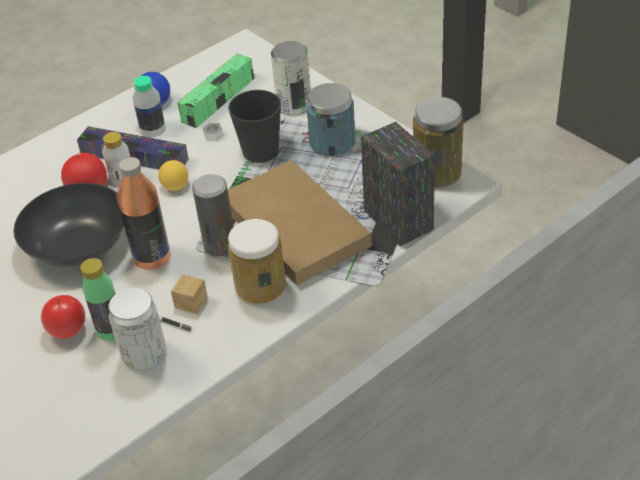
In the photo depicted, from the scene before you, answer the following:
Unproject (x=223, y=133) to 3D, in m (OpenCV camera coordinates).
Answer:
(-0.174, -0.192, 1.895)

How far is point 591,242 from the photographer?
116.4 centimetres

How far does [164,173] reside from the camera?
175.6cm

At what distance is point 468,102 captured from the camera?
10.111 ft

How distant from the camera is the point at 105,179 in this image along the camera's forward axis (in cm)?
177.3

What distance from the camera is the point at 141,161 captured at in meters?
1.832

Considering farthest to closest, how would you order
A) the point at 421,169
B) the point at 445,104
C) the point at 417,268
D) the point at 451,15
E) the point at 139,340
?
the point at 451,15
the point at 417,268
the point at 445,104
the point at 421,169
the point at 139,340

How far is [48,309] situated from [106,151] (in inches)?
13.63

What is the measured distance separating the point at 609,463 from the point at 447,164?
0.536 m

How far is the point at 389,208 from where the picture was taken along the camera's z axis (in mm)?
1629

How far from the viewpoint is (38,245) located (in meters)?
1.692

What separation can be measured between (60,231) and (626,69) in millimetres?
1678

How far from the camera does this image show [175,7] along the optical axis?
370.0 centimetres

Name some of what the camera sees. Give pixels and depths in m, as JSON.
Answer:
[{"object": "bottle", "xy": [142, 217], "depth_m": 1.579}, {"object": "jar", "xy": [331, 119], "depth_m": 1.766}]

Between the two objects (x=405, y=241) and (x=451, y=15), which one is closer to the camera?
(x=405, y=241)

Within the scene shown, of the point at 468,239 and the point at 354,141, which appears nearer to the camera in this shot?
the point at 354,141

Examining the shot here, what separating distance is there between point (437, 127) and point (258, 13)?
2.107m

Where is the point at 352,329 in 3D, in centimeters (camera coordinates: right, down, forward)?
(8.0, 21.9, 256.9)
